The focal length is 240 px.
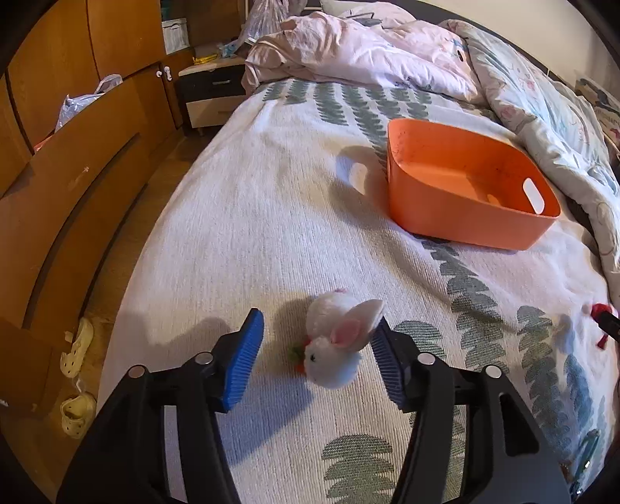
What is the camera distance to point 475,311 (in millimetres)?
158

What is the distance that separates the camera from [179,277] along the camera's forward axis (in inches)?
7.15

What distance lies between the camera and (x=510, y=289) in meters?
0.17

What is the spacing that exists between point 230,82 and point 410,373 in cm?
125.9

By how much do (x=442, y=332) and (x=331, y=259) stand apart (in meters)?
0.11

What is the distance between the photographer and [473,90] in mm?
473

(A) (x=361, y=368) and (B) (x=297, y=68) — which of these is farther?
(B) (x=297, y=68)

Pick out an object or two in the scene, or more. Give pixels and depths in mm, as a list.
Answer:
- bunny clip (335, 351): 110 mm

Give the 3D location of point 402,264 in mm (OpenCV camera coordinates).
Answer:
(76, 10, 189)

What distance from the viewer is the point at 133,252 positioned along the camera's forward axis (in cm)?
70.2

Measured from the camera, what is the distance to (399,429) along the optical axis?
118 mm

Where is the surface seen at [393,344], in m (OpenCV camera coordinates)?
(0.031, 0.035, 0.083)

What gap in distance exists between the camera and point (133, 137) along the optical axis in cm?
61.8

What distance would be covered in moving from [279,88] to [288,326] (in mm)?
554

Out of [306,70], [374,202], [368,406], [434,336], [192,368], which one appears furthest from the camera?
[306,70]

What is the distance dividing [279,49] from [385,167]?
0.52 metres

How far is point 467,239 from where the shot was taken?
7.66 inches

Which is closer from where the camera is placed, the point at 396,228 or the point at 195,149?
the point at 396,228
